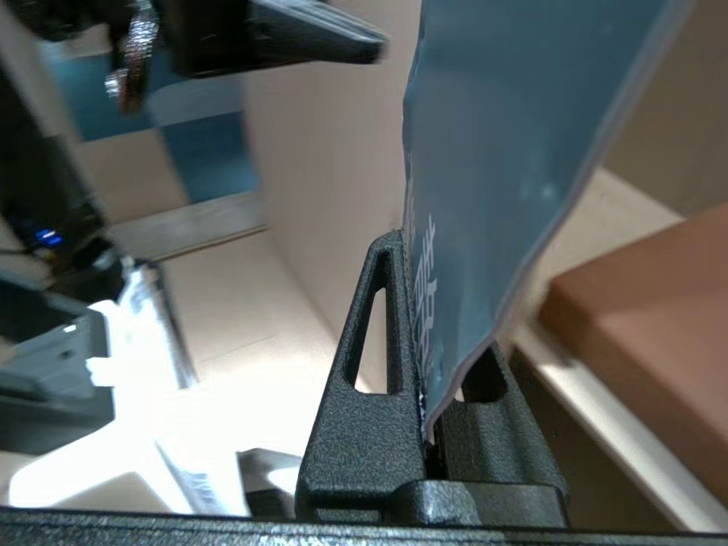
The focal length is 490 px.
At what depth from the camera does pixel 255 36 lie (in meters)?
0.241

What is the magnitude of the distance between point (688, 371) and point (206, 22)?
606 mm

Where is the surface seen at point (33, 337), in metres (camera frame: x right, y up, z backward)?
(-0.208, -0.041, -0.301)

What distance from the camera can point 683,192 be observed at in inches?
35.42

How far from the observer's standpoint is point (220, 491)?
1.044 feet

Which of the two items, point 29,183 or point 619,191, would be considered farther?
point 619,191

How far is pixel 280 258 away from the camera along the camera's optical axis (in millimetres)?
1491

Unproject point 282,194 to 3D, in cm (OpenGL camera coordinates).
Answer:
(-20.8, 19.5, -122.5)

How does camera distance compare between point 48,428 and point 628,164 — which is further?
point 628,164

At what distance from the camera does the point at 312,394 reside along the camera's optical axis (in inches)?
45.29

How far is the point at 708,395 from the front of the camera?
53.9cm

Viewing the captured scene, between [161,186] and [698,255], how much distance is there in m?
1.703

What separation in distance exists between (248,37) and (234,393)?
1.051 meters

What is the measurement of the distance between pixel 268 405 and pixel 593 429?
747 millimetres

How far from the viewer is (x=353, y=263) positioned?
0.947m

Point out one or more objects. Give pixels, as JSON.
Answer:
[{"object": "sign", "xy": [503, 151]}]

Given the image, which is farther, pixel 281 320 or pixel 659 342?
pixel 281 320

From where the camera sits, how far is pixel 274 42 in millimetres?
241
